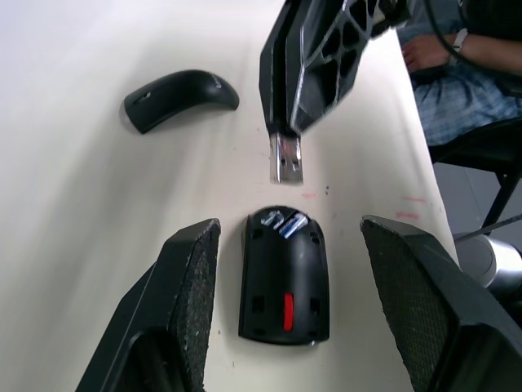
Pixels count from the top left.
<question>I'd like the real length of the receiver at <285, 158>, please. Use mm.</question>
<answer>14mm</answer>
<question>For this image, determine the depth of the receiver at <285, 158>. Use mm.</question>
<answer>92mm</answer>
<question>Depth-wise, the battery at <292, 226> or the mouse cover at <181, 98>: which comes first?</question>
<answer>The battery</answer>
